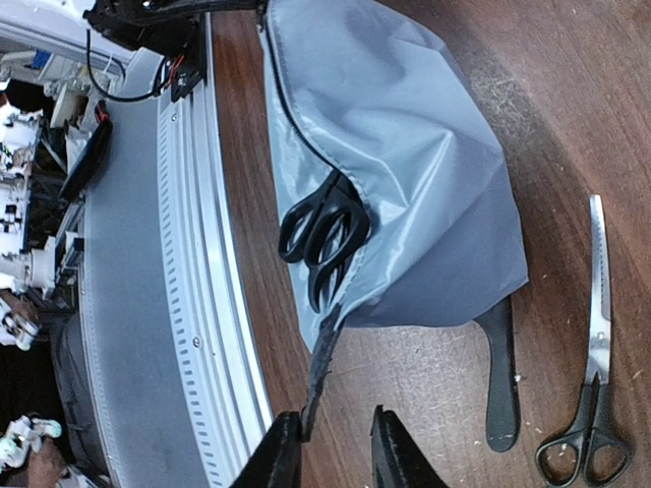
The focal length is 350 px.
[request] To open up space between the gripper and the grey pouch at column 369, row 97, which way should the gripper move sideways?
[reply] Left
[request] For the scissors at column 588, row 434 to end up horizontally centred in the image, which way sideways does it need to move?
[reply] Left
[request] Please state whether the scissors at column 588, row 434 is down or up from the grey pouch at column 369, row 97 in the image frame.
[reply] Down
